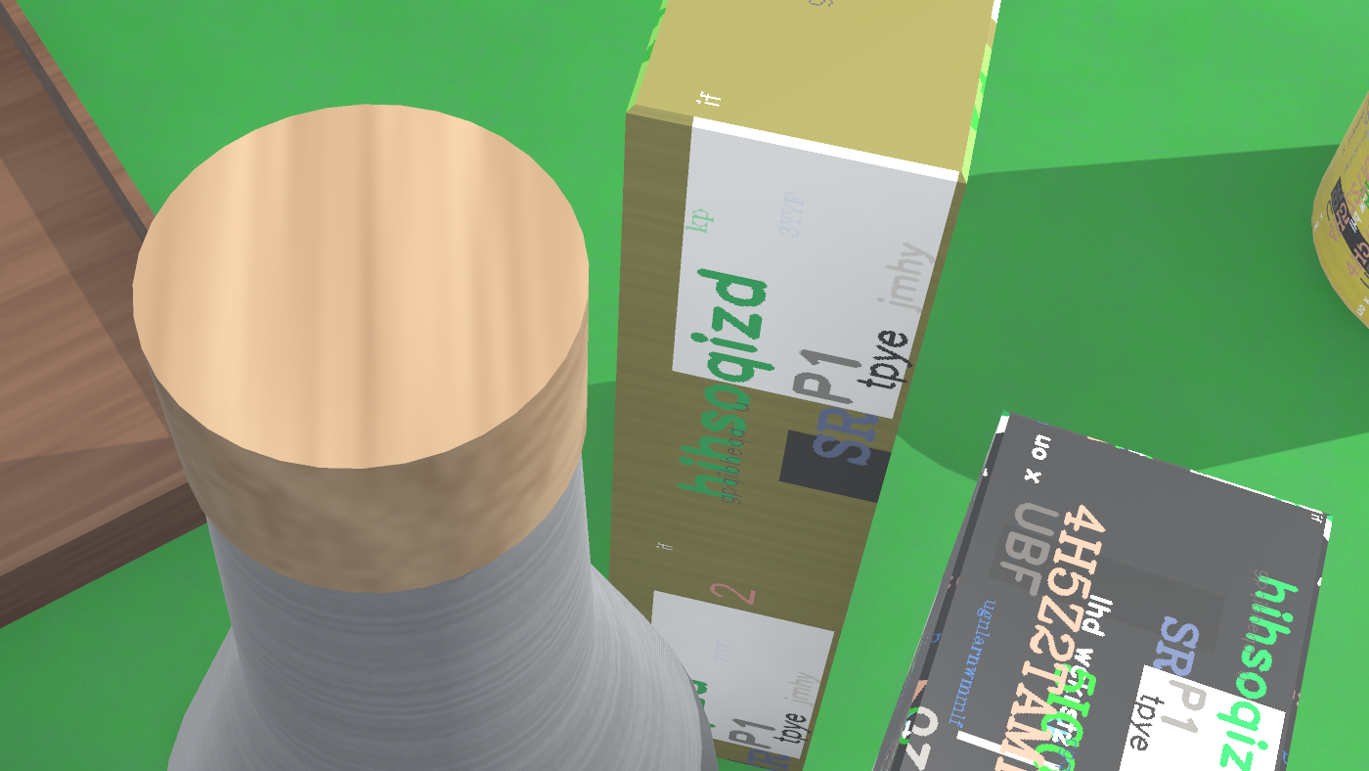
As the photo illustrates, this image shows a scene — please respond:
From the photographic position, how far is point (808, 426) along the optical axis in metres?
0.248

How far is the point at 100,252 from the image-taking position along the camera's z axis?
40.3cm

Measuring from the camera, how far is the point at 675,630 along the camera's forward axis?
1.013 feet

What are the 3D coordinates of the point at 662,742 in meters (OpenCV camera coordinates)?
(-0.002, 0.036, 0.184)

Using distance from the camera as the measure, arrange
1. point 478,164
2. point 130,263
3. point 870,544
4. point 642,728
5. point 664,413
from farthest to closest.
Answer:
1. point 130,263
2. point 870,544
3. point 664,413
4. point 642,728
5. point 478,164

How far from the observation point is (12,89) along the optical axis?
427 millimetres

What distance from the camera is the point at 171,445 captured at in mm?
378

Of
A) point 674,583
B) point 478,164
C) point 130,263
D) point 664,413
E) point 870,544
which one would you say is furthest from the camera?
point 130,263

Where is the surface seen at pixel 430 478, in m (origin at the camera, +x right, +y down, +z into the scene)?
(-0.016, 0.006, 0.118)

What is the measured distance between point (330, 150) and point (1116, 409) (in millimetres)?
295

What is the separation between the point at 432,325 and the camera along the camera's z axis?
4.76 inches

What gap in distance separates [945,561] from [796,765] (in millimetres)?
57

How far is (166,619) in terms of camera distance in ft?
1.181

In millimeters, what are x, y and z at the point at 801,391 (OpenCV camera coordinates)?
(15, 1, 242)

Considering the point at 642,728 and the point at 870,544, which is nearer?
the point at 642,728

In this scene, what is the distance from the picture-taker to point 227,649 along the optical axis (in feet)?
0.569

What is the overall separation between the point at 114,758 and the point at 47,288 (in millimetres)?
109

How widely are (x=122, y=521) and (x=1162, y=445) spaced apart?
0.700 feet

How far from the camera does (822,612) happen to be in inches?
11.47

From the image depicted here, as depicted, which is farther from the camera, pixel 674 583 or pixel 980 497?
pixel 674 583

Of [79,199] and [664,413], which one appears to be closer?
[664,413]

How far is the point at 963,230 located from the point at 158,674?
200 mm

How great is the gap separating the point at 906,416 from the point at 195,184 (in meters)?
0.281
